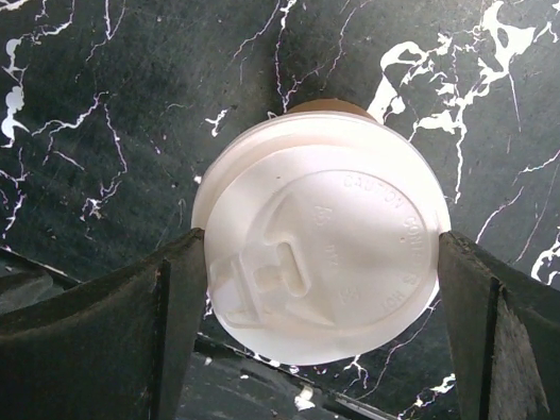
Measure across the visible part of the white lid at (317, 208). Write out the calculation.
Actual span ≈ 8.4 cm
Edges: (295, 114), (352, 355)
Apparent span = √((352 − 295)² + (355 − 114)²) = 248 px
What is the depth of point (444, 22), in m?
0.218
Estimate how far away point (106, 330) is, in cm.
8.2
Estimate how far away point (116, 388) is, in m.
0.085
